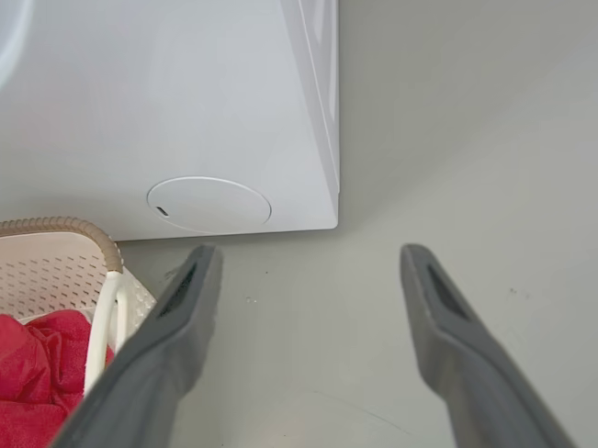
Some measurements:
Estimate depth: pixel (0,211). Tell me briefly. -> 44.0 cm, roughly.
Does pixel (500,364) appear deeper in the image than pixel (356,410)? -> no
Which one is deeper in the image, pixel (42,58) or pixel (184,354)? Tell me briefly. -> Pixel (42,58).
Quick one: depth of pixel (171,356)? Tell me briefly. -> 8.2 cm from the camera.
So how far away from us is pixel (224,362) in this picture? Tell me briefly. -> 43.7 cm or so.
